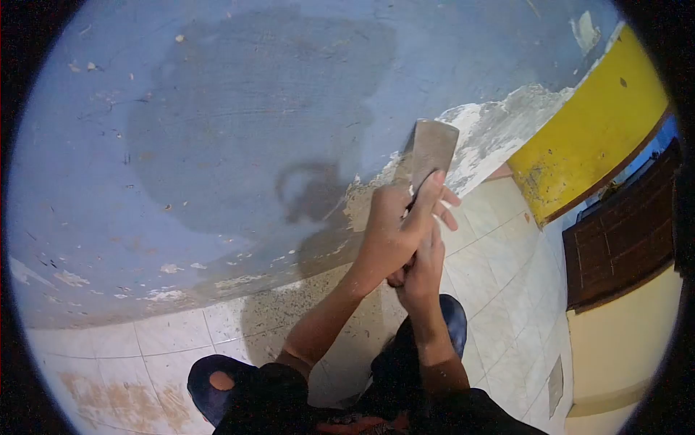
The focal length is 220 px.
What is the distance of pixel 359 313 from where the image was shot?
0.70 meters

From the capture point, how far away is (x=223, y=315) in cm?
57.2

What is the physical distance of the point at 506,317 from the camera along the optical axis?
2.894 feet

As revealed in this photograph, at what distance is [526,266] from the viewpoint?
115.0 centimetres

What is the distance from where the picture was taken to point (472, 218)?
1106 mm

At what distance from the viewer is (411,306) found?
253 millimetres

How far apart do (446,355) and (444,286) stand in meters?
0.60

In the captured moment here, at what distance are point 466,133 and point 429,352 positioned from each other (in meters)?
0.31

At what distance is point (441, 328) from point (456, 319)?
0.14 meters

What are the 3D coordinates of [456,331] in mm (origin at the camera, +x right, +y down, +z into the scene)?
(204, 207, 350)

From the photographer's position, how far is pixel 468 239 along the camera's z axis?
1.01m

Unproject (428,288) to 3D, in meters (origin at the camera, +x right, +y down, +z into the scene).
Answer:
(0.092, 0.077, 0.238)

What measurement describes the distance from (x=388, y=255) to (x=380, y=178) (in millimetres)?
106

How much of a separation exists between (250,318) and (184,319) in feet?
0.78

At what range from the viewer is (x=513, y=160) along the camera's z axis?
1.52 m

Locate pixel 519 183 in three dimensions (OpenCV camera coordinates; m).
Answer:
(1.494, -0.339, 1.504)

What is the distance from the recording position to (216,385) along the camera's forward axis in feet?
0.65
